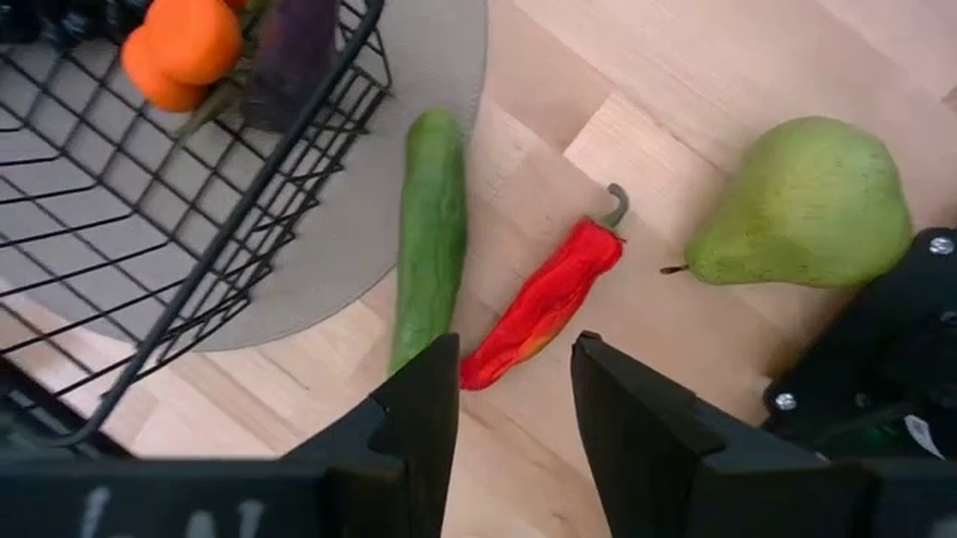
Estimate where the chili is relative to the camera in 3D, returning x, y, z in metres with axes x right, y down, z forward. Answer: (0.032, 0.020, 0.254)
What are the components, in metres, of the vector that starts at the fingertips and ends at the cucumber? Use camera axes x right, y down, z forward. Answer: (-0.038, -0.036, 0.143)
